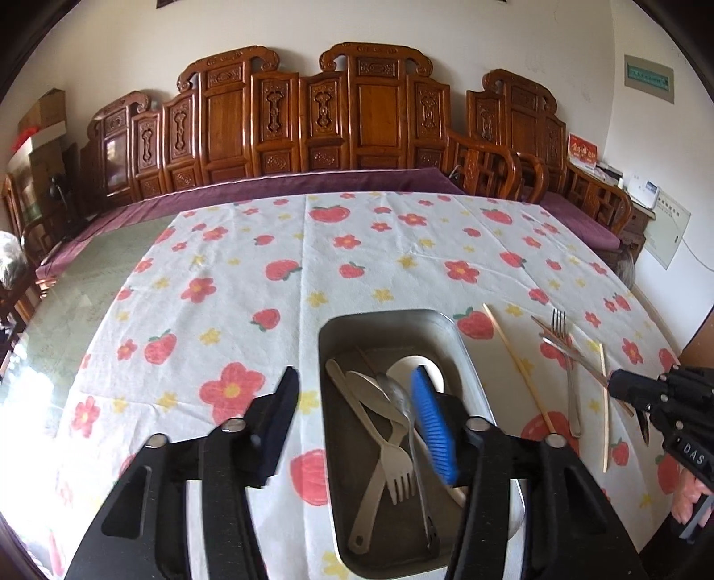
Question: Which has the lower depth value, the spot at (474, 124) or the metal tray near (393, 321)?
[A] the spot at (474, 124)
[B] the metal tray near (393, 321)
Answer: B

Question: I'd like to know the distance between the metal tray near (393, 321) and the spot at (175, 449).
[A] 21.1 centimetres
[B] 42.6 centimetres
Answer: A

Question: Estimate how far from the lens the spot at (175, 449) is.
[A] 6.3 centimetres
[B] 11.8 centimetres
Answer: A

Question: distance camera the spot at (392, 258)
[A] 40.4 centimetres
[B] 76.8 centimetres
[C] 21.2 centimetres
Answer: A

